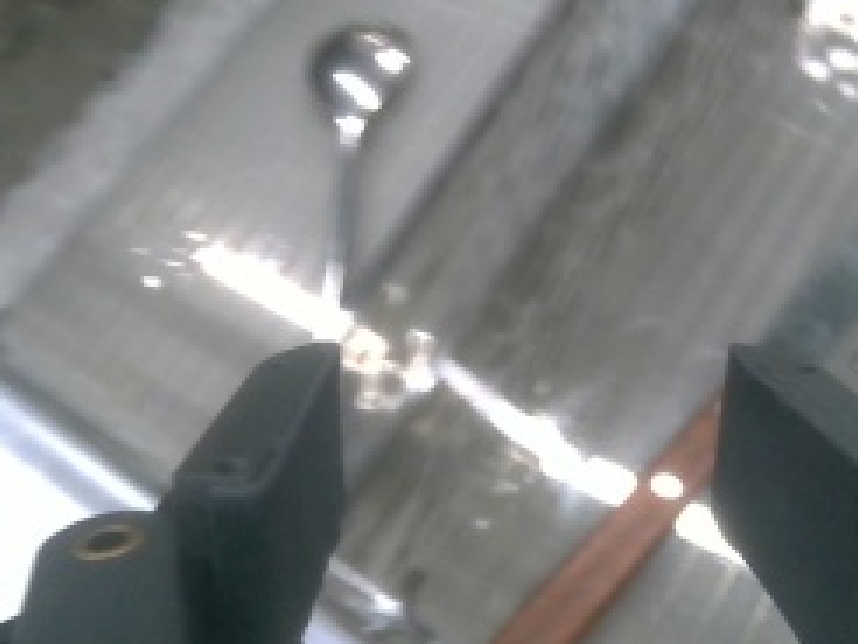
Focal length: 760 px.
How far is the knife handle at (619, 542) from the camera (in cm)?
19.0
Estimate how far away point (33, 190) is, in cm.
28.2
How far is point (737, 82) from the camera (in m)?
0.259
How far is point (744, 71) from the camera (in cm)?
26.1
